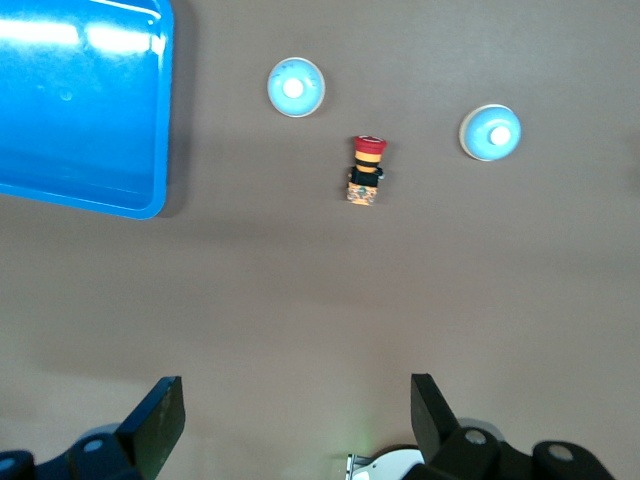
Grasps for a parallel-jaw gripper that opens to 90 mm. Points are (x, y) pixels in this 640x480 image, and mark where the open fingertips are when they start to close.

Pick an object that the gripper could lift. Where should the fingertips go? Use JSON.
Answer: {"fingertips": [[474, 166], [501, 95]]}

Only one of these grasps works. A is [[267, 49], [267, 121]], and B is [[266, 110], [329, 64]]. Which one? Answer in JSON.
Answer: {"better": "B", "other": "slips"}

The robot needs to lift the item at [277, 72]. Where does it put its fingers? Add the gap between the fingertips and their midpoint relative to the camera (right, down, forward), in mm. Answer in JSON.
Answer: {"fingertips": [[293, 124], [302, 49]], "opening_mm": 80, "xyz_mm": [-28, -173, 436]}

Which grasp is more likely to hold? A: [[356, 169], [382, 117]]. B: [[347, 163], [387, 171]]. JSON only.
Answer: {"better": "B", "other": "finger_hits_object"}

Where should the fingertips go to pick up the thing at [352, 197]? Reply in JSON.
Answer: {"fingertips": [[342, 166], [390, 173]]}

